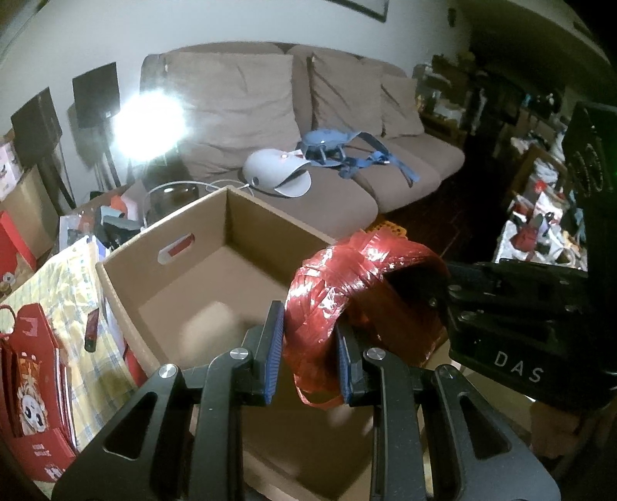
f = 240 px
Estimate the distance from the camera to the point at column 339, row 419. (Unit: cm)
Answer: 22.0 cm.
How much distance lies between the point at column 205, row 56 and the point at column 343, row 322, point to point? (Unit: cm)
Answer: 102.0 cm.
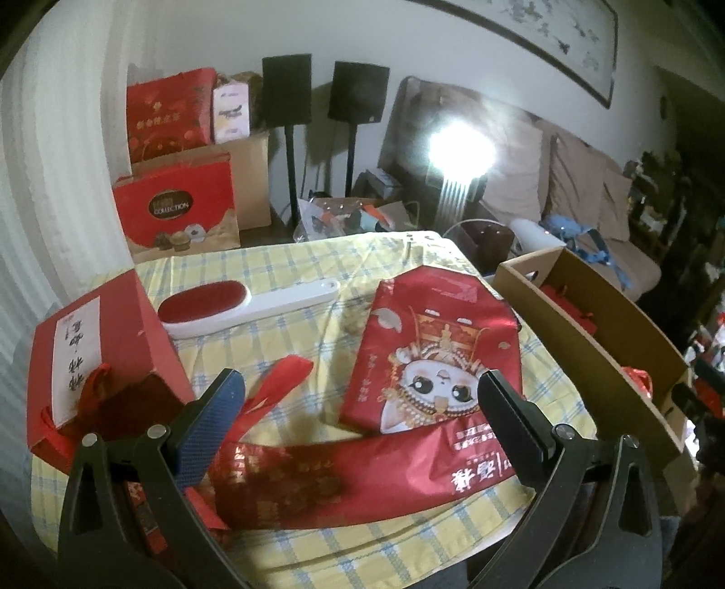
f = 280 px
Estimate the distance from the camera to the point at column 440, row 111. (Unit: cm)
Answer: 82.9 cm.
How much distance lies between the point at column 398, row 156 and the point at column 140, row 250, point to point? (Unit: cm)
Answer: 97.2 cm.
